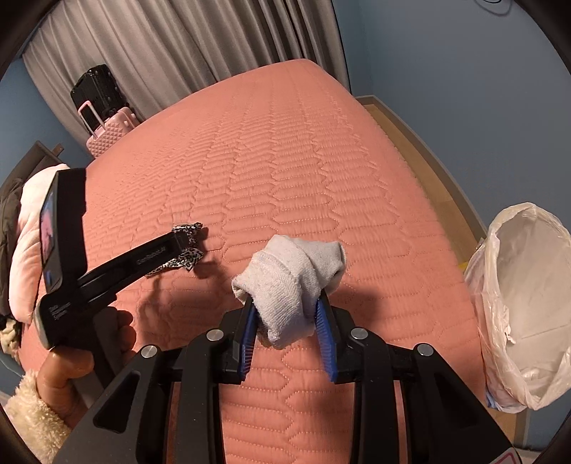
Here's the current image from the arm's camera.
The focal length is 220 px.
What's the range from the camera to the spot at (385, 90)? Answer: Somewhere near 41.3 inches.
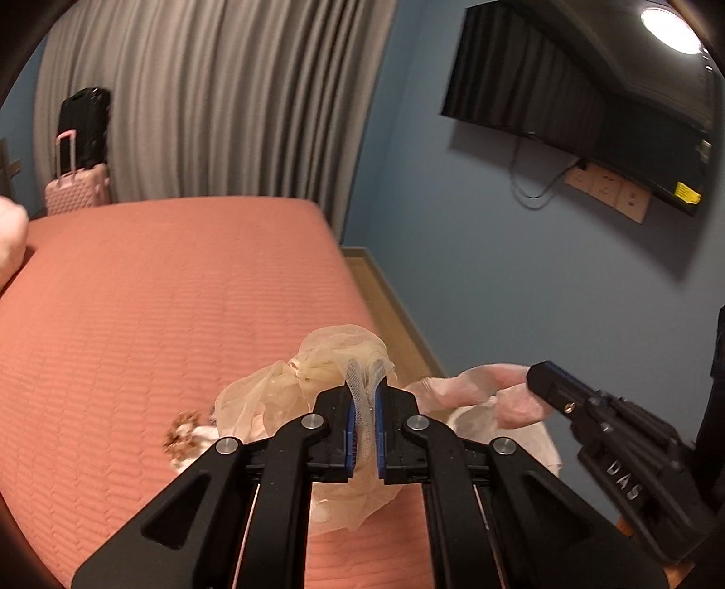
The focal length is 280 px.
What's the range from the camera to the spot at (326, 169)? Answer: Somewhere near 58.8 inches.
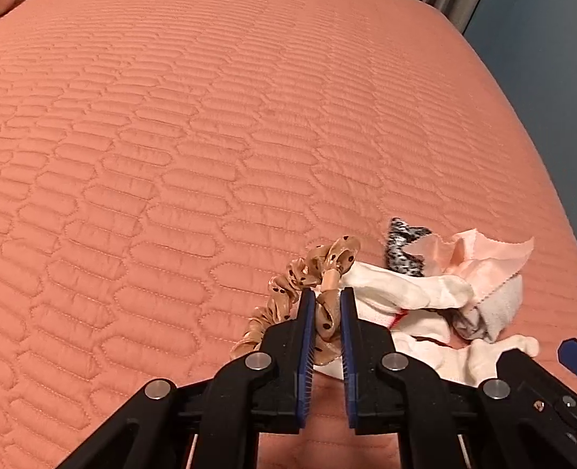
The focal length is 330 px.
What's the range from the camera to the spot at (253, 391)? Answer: Somewhere near 3.0 inches.
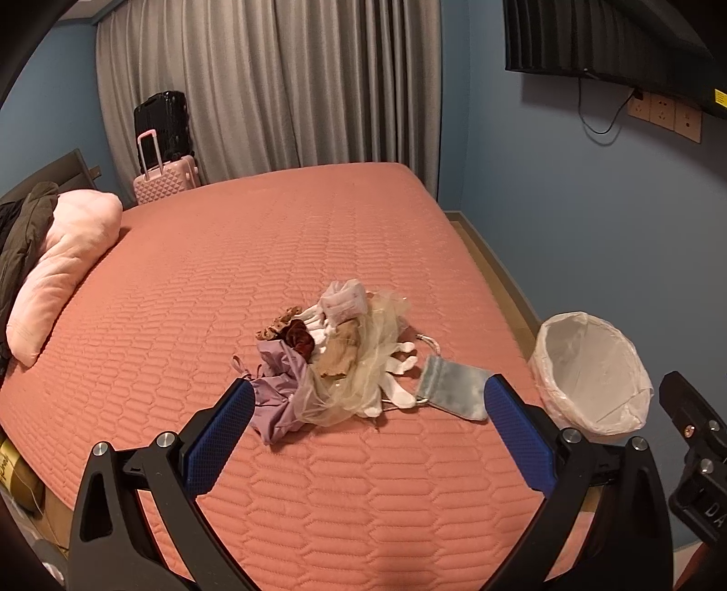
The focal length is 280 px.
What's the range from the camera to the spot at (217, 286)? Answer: Somewhere near 19.9 inches.
